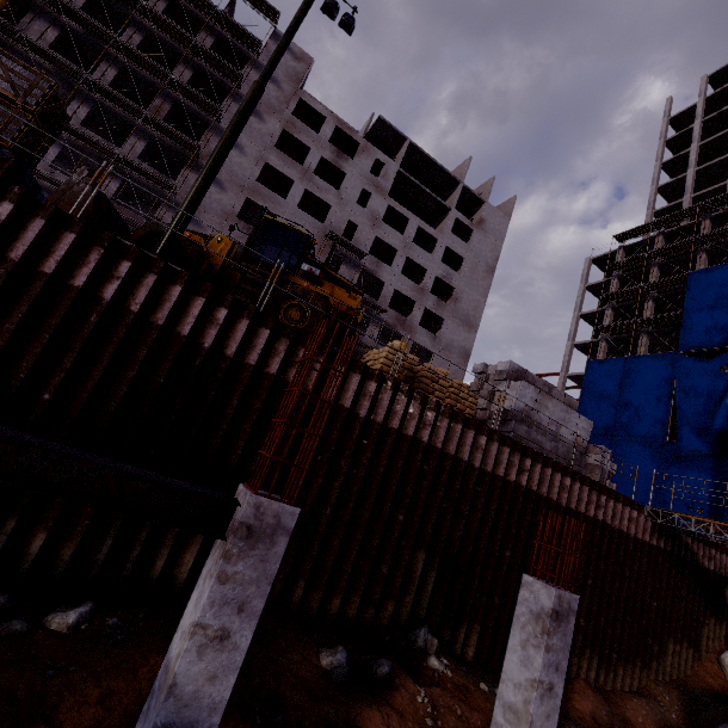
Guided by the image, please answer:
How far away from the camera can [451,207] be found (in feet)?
144

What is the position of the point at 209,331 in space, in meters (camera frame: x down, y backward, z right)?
(-0.72, -8.19, -3.32)

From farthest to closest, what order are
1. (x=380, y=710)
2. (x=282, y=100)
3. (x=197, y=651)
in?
(x=282, y=100)
(x=380, y=710)
(x=197, y=651)

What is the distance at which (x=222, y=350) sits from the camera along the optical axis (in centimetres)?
835

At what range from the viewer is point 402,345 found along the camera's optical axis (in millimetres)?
11893

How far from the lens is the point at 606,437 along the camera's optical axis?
34501 millimetres

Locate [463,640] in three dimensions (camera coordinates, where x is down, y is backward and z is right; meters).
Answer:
(7.56, -10.50, 2.73)

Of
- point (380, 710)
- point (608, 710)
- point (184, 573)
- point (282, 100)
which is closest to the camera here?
point (380, 710)

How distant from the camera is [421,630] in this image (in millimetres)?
8578

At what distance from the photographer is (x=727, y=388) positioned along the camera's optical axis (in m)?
28.2

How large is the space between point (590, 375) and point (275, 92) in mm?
40725

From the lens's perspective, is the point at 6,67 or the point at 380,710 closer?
the point at 380,710

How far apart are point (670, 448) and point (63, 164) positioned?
177ft

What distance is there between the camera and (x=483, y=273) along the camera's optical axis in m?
44.8

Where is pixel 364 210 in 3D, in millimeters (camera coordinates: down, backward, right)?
(-15414, -38180, 47)

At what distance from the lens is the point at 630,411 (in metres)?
33.7

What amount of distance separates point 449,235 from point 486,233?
19.1ft

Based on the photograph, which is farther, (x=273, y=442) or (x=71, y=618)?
(x=71, y=618)

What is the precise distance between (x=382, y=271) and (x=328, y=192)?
9017 mm

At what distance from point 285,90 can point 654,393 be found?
42.8 m

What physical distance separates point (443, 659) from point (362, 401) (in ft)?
19.7

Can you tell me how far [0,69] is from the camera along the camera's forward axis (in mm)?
7712

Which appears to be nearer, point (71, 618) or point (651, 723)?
point (71, 618)
